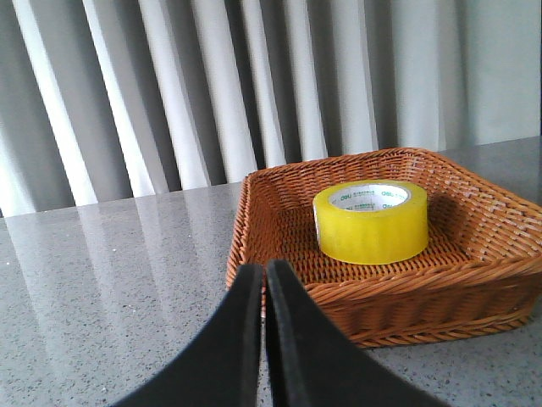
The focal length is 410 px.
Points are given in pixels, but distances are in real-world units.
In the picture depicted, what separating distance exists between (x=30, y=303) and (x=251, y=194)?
26.4 centimetres

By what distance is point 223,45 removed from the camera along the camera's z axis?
28.80 inches

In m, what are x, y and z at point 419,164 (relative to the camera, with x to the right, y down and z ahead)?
(0.190, -0.027, 0.534)

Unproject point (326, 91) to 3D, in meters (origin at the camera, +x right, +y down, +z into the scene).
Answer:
(0.102, -0.173, 0.776)

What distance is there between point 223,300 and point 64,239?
0.621 meters

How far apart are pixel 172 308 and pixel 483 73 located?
678 millimetres

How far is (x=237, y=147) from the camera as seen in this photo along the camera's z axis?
2.568ft

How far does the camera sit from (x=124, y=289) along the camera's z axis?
445 mm

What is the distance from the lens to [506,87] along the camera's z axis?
755 mm

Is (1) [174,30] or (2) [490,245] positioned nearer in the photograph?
(2) [490,245]

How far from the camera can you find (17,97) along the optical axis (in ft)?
2.538

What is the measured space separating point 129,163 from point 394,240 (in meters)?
0.557

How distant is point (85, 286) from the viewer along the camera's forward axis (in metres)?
0.469

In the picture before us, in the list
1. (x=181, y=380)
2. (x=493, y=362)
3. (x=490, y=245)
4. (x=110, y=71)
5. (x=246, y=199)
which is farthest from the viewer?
(x=110, y=71)

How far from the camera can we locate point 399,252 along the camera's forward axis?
0.383 m

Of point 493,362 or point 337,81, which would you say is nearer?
point 493,362

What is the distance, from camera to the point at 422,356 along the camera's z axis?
0.929 ft

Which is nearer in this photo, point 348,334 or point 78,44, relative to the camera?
point 348,334

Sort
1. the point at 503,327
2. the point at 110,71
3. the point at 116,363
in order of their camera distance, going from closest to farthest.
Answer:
the point at 503,327
the point at 116,363
the point at 110,71

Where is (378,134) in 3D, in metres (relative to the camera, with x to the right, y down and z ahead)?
(0.206, -0.097, 0.798)

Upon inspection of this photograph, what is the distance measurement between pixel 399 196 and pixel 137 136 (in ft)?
1.671

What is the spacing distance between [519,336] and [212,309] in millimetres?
244

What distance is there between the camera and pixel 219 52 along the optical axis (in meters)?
0.734
